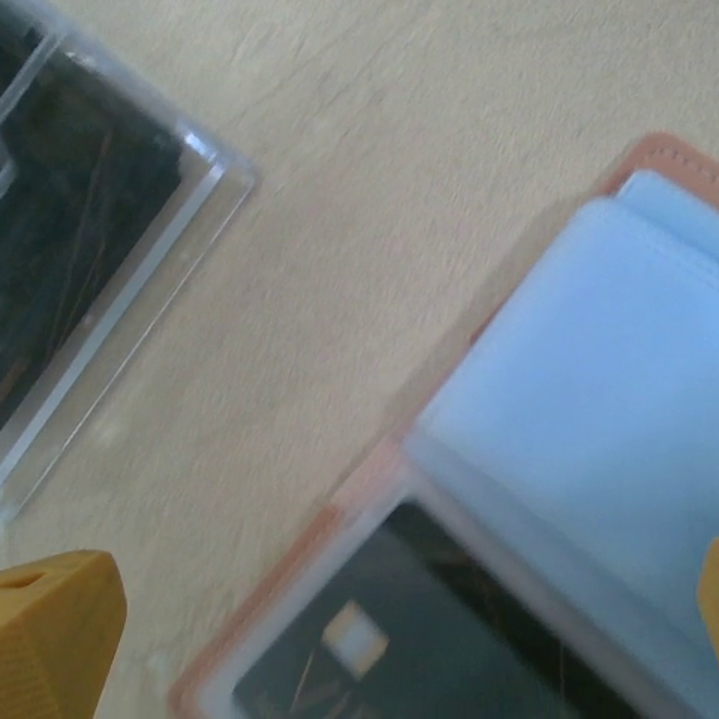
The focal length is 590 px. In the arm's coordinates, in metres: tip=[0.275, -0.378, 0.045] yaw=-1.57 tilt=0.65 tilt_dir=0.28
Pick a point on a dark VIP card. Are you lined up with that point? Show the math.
Dark VIP card: at (411, 635)
Going straight down, the gripper lands at: (424, 550)
Error right in the image ≈ -0.002 m
Error up in the image ≈ -0.016 m
Image right, in the arm's axes = (cos(yaw), sin(yaw)) = (cos(-1.57), sin(-1.57)) = (0.001, -1.000)
Image up, in the arm's axes = (-sin(yaw), cos(yaw)) = (1.000, 0.001)
Move = error right × image right + error up × image up = -0.002 × (0.001, -1.000) + (-0.016) × (1.000, 0.001) = (-0.016, 0.002) m
Target = tip + move = (0.275, -0.378) + (-0.016, 0.002) = (0.259, -0.376) m
Distance to move = √((-0.016)² + 0.002²) = 0.016 m
Lined up (within 0.02 m)? 0.016 < 0.02, so yes
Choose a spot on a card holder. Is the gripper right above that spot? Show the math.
Card holder: at (650, 628)
Going straight down, the gripper lands at: (424, 550)
Error right in the image ≈ 0.040 m
Error up in the image ≈ -0.011 m
Image right, in the arm's axes = (cos(yaw), sin(yaw)) = (cos(-1.57), sin(-1.57)) = (0.001, -1.000)
Image up, in the arm's axes = (-sin(yaw), cos(yaw)) = (1.000, 0.001)
Move = error right × image right + error up × image up = 0.040 × (0.001, -1.000) + (-0.011) × (1.000, 0.001) = (-0.011, -0.040) m
Target = tip + move = (0.275, -0.378) + (-0.011, -0.040) = (0.264, -0.418) m
Distance to move = √((-0.011)² + (-0.040)²) = 0.041 m
Lined up (within 0.02 m)? 0.041 ≥ 0.02, so no
